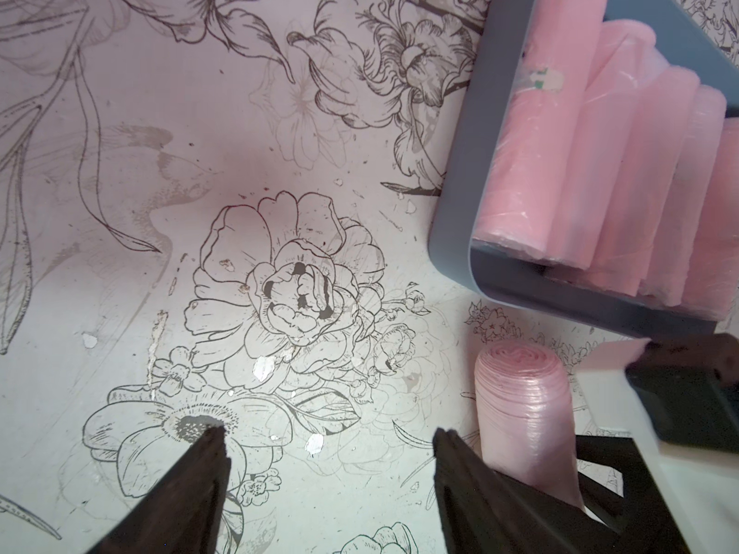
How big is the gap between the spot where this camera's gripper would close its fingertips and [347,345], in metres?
0.089

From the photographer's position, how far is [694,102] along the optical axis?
0.224 meters

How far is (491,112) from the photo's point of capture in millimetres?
166

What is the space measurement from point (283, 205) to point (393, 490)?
19.0 cm

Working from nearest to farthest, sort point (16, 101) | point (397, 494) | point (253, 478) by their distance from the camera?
point (16, 101) → point (253, 478) → point (397, 494)

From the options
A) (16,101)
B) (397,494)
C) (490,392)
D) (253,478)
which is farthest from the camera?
(397,494)

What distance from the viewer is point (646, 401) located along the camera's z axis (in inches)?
5.13

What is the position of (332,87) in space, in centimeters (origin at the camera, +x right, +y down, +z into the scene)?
(-2.0, -9.1, 15.7)

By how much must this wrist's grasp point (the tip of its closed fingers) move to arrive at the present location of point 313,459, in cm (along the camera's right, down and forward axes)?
(-2.3, 5.4, 9.0)

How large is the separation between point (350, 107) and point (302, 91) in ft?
0.086

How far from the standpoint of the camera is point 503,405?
0.620ft

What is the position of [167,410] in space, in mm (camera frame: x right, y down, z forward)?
(-101, 62, 144)

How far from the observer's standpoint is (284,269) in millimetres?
160

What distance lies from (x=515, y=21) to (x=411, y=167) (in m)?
0.081

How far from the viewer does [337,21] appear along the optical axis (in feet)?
0.504

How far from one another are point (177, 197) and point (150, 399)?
0.302 feet

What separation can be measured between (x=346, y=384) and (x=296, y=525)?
0.087 metres

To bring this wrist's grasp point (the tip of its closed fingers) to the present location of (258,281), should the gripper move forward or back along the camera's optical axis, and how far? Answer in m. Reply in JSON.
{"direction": "forward", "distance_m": 0.059}

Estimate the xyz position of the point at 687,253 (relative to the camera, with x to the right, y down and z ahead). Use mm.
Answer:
(210, -15, 236)

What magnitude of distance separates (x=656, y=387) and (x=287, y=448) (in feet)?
0.554

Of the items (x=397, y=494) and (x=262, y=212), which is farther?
(x=397, y=494)

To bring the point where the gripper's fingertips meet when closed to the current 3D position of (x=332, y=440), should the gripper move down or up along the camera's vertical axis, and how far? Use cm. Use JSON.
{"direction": "down", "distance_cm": 4.4}

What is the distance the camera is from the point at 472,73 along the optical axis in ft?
0.634

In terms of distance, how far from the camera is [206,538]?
0.078 meters

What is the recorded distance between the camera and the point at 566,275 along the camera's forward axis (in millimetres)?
219

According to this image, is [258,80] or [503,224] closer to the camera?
[258,80]

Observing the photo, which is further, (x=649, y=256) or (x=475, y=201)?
(x=649, y=256)
